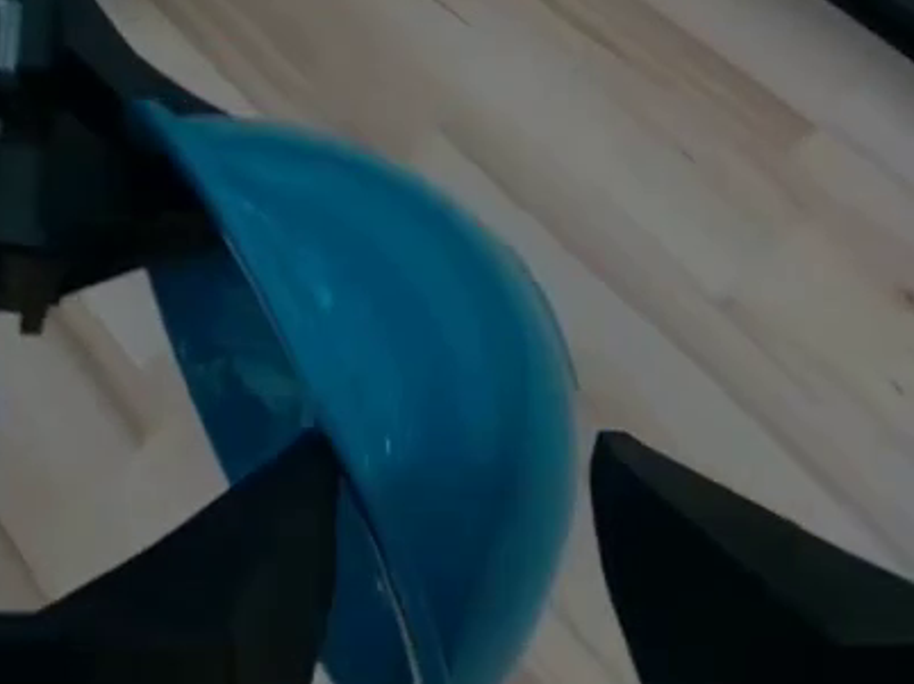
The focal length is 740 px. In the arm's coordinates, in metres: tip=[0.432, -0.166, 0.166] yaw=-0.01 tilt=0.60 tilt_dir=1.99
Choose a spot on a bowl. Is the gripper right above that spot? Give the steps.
Bowl: pixel (387, 373)
Where the gripper would land: (466, 457)
Gap right in the picture ≈ -0.009 m
Gap up in the picture ≈ 0.012 m
Picture right, in the arm's axes = (cos(yaw), sin(yaw)) = (cos(-0.01), sin(-0.01)) = (1.000, -0.010)
Picture up, in the arm's axes = (-sin(yaw), cos(yaw)) = (0.010, 1.000)
Move = gap right · picture right + gap up · picture up = -0.009 · (1.000, -0.010) + 0.012 · (0.010, 1.000) = (-0.009, 0.012) m
Goal = tip + move = (0.432, -0.166) + (-0.009, 0.012) = (0.423, -0.154) m
Distance to move = √((-0.009)² + 0.012²) = 0.015 m
Lined up (within 0.02 m)? 0.015 < 0.02, so yes
